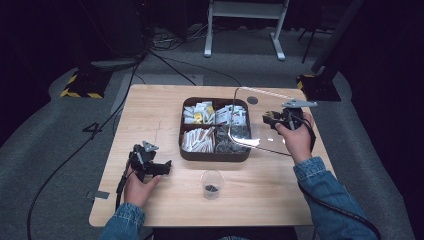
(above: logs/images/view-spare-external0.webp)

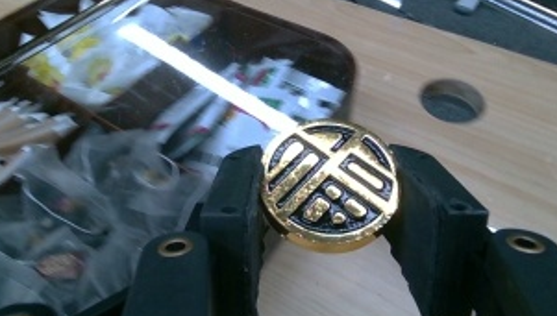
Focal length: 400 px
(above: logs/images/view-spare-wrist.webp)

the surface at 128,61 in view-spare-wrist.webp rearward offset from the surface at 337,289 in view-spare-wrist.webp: 0.06 m.
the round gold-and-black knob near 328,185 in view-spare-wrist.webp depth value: 0.09 m.
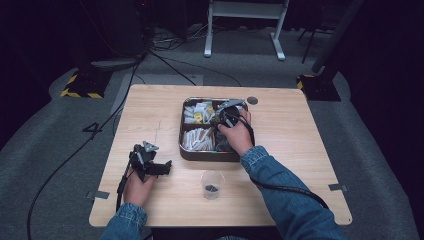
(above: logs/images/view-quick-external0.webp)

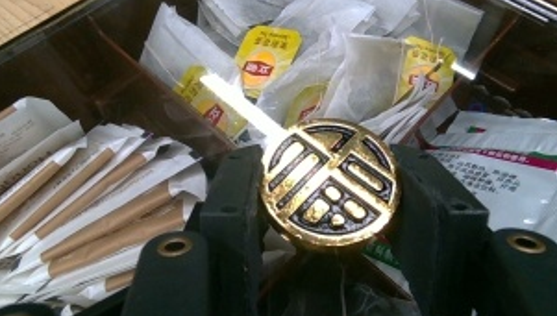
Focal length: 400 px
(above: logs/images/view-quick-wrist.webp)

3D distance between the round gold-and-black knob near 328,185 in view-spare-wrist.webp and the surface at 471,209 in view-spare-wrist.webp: 0.03 m.
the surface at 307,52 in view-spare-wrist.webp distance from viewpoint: 0.28 m.
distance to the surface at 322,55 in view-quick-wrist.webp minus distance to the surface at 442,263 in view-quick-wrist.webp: 0.08 m.
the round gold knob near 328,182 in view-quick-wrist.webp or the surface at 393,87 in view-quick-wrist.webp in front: The round gold knob near 328,182 in view-quick-wrist.webp.
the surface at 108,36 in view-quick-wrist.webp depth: 0.16 m.
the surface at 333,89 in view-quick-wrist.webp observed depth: 0.15 m.
